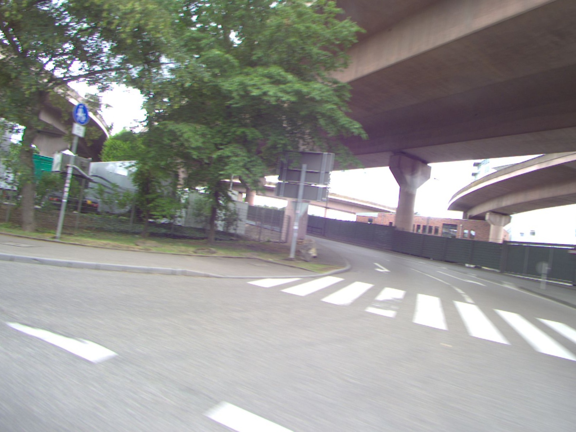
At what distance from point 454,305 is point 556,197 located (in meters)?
44.9

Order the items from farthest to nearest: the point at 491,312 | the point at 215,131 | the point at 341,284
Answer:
the point at 215,131 → the point at 341,284 → the point at 491,312

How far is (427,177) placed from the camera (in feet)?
125

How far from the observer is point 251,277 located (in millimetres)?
9340

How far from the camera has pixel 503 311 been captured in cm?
886

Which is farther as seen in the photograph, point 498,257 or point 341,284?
point 498,257

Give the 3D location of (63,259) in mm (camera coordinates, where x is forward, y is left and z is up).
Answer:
(7877, 4765, -892)

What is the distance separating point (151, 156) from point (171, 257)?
4143 millimetres

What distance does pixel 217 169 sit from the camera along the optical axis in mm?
14290

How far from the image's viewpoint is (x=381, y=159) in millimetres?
41266

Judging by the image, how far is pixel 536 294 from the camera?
1408cm

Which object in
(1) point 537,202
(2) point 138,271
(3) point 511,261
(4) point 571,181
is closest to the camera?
(2) point 138,271

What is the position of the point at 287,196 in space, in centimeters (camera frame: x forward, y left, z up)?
(1511, 1, 81)

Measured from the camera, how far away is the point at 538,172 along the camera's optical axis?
137 ft

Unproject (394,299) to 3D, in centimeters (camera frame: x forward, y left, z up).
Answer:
(860, -263, -199)

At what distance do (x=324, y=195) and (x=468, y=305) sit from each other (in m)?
7.07

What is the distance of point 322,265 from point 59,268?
935 centimetres

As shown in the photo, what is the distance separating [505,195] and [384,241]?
98.1 ft

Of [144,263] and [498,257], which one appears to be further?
[498,257]

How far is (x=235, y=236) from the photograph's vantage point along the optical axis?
81.2 ft

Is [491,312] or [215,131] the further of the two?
[215,131]

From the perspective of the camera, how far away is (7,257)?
739 cm

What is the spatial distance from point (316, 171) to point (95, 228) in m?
10.9
